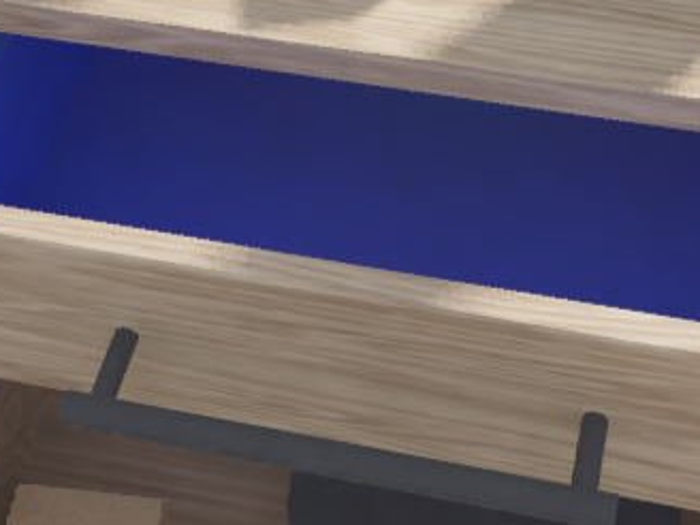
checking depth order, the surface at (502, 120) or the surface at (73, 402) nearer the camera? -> the surface at (73, 402)
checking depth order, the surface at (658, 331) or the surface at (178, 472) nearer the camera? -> the surface at (658, 331)
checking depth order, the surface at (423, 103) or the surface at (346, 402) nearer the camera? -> the surface at (346, 402)
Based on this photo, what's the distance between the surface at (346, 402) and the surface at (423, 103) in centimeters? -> 15.6 centimeters
